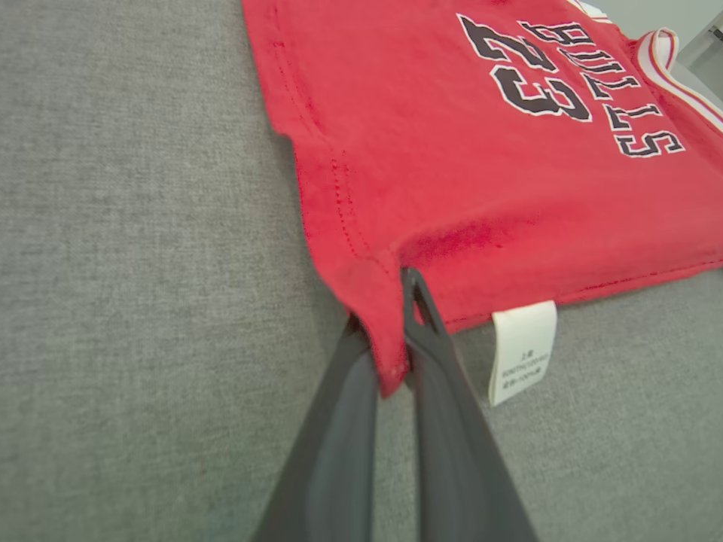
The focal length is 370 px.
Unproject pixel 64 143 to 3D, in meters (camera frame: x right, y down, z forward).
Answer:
(-0.095, -0.041, 0.119)

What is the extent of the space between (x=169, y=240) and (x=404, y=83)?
0.134 meters

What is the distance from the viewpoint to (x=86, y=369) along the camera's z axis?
9.8 cm

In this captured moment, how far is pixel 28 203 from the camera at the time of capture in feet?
0.354

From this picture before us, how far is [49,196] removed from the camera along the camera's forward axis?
4.36 inches

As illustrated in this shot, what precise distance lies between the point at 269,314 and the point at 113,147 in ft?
0.251

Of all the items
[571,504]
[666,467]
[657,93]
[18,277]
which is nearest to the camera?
[18,277]

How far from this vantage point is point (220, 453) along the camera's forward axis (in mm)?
101

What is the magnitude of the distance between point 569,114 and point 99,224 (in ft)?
0.804

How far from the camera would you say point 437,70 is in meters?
0.194

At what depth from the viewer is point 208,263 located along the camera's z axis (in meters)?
0.117

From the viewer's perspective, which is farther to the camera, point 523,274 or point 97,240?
point 523,274

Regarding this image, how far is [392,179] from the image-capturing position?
0.147m

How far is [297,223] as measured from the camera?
0.133 metres

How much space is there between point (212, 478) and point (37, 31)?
0.559ft

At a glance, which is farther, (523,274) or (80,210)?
(523,274)

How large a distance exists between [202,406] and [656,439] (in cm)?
18.5

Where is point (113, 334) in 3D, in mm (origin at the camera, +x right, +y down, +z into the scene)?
(-67, 17, 103)

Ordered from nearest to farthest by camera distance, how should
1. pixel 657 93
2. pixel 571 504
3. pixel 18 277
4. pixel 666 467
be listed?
pixel 18 277 → pixel 571 504 → pixel 666 467 → pixel 657 93

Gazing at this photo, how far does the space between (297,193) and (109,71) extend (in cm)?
8.3

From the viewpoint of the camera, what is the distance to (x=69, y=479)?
0.089 meters

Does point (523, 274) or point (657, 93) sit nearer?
point (523, 274)

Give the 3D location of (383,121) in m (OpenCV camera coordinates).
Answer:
(0.010, -0.067, 0.163)
